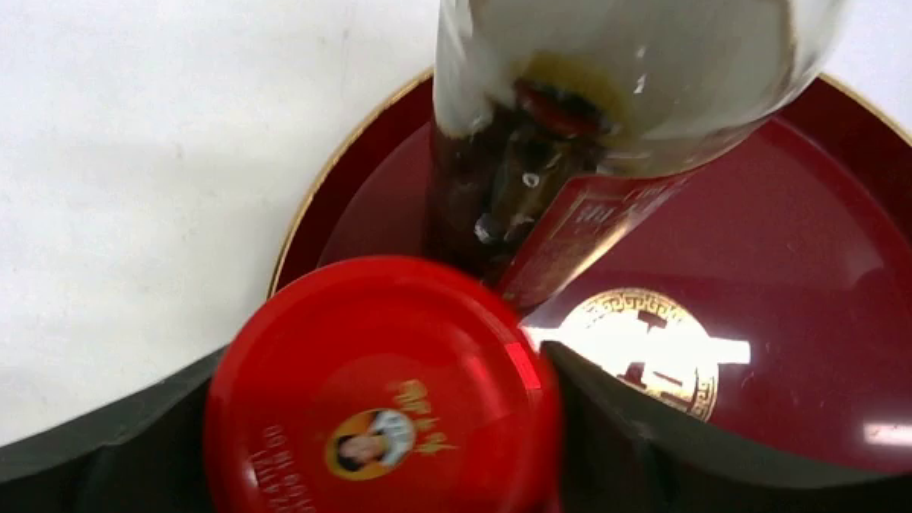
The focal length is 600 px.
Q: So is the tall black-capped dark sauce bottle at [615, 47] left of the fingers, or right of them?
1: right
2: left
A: 1
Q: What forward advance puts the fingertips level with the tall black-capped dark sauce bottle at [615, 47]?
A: 0.5 cm
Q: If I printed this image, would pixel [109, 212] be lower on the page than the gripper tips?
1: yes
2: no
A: 2
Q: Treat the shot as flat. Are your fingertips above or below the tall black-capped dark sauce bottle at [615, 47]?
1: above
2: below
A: 2
